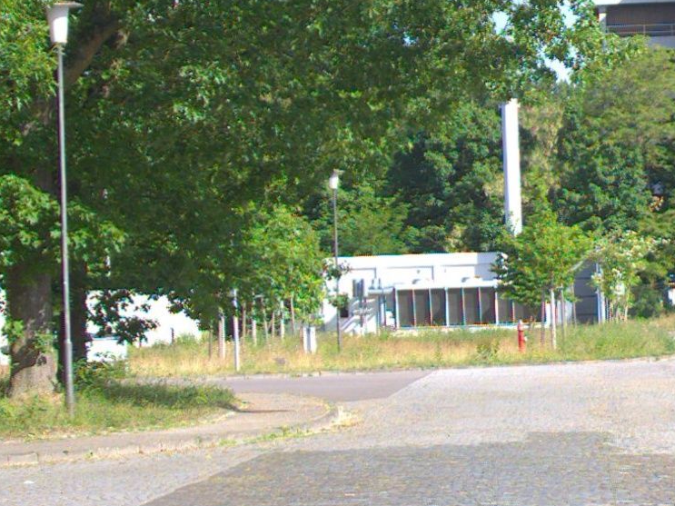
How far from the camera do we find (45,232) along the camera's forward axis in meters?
44.9

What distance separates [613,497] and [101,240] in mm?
20011

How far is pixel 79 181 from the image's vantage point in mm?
45290

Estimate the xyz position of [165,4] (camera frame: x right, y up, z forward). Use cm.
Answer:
(-234, 337, 4297)

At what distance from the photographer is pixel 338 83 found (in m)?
46.3

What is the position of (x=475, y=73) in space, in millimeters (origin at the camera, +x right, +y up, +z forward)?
(2063, 2669, 46462)

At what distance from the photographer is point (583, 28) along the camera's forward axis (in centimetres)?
4359

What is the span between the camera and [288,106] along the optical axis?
44.3 meters

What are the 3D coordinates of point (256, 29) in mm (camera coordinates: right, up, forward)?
(-1342, 3722, 52434)

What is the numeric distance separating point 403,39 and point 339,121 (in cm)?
240

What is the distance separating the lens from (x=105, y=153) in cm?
4470

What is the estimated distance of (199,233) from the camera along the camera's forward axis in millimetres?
49775

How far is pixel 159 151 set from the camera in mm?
45515

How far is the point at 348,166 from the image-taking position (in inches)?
1870
